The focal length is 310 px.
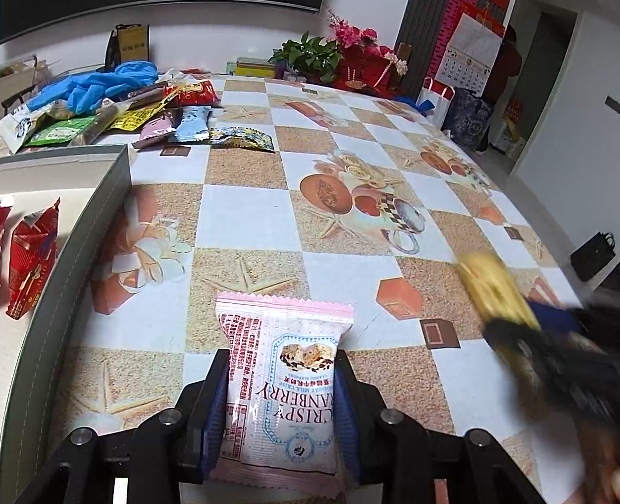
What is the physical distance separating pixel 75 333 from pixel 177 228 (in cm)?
8.6

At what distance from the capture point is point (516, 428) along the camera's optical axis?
0.125 metres

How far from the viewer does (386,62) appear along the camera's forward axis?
1251 millimetres

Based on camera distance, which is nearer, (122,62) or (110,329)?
(110,329)

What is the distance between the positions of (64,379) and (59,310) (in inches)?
1.21

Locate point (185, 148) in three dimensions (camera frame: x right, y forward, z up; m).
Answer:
(-0.106, 0.240, 0.093)

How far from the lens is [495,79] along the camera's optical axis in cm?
147.4

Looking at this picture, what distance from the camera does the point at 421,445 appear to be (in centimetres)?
6.2

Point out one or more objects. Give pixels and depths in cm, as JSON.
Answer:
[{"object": "grey box", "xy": [89, 221], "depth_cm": 12.3}, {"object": "pink cranberry crisp packet", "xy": [282, 390], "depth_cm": 10.5}, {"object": "checkered worktop", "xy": [248, 212], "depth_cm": 19.5}]

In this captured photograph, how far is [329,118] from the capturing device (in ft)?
1.209

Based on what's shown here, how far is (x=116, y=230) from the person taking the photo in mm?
157

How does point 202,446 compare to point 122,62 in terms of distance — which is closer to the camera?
point 202,446

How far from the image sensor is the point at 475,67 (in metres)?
1.362

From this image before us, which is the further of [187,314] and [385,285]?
[385,285]

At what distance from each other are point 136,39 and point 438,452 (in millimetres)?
1644

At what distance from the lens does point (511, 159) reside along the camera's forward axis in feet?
9.747

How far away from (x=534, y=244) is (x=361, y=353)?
0.911 feet

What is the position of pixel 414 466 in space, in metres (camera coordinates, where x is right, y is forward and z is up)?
(0.026, 0.055, -0.048)
